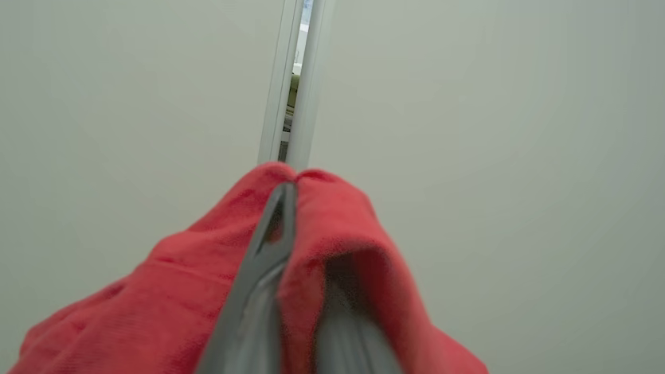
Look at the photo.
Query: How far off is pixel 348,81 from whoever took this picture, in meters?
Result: 0.625 meters.
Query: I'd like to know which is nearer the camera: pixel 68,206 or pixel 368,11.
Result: Pixel 68,206.
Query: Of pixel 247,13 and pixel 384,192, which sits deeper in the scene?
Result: It's pixel 384,192.
